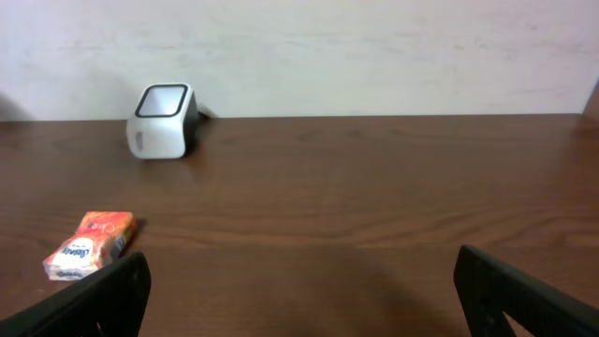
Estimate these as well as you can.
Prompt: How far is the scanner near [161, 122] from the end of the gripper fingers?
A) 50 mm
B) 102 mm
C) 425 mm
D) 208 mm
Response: C

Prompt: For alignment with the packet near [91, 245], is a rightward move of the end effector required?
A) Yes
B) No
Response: B

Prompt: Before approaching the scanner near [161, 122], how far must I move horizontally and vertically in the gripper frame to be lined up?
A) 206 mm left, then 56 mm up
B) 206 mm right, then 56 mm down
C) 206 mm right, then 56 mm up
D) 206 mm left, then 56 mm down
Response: D

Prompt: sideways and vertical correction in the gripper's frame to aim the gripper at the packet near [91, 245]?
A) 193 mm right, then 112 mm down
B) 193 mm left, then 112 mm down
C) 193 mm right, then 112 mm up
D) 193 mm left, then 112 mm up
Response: B

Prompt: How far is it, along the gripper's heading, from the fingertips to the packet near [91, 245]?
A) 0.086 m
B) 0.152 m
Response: B

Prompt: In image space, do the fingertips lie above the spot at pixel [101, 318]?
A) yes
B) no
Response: A

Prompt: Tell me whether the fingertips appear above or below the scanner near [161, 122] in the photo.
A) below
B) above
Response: A

